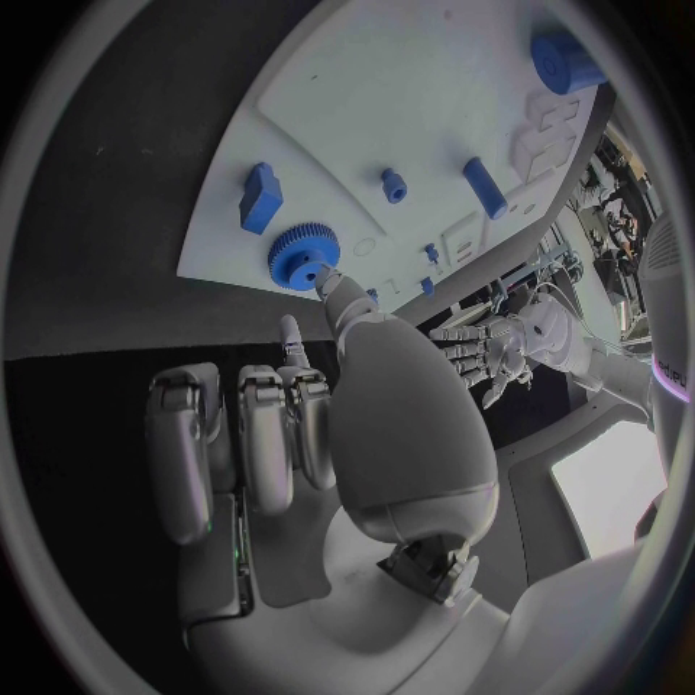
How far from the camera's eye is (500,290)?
1.136m

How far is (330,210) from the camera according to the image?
12.5 centimetres

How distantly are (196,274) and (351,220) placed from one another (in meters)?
0.125

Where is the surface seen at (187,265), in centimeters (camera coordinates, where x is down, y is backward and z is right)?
(-4.7, -10.9, -11.1)

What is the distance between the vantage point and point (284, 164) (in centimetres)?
8.4

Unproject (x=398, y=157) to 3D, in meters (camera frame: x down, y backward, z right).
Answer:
(-0.086, -0.088, 0.032)

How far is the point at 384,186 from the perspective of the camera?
0.316ft

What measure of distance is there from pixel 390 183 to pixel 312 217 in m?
0.058

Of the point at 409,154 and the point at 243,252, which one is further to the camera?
the point at 243,252

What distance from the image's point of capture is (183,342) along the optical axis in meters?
0.188

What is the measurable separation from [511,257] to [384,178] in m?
0.546

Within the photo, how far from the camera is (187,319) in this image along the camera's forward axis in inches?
6.38

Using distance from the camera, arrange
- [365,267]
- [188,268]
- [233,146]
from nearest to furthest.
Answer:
[233,146] < [188,268] < [365,267]

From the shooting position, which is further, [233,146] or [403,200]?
[403,200]

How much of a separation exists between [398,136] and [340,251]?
0.102m

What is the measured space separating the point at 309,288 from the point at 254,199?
0.092 m

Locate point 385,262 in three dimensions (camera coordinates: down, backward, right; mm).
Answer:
(-80, -220, 52)

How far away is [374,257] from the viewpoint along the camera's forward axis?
202mm

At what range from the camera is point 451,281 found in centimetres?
40.0

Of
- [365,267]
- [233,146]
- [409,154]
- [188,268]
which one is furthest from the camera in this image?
[365,267]

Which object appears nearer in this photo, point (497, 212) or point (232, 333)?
point (497, 212)

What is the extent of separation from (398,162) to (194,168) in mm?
113

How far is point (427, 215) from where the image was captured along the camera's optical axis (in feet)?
0.476
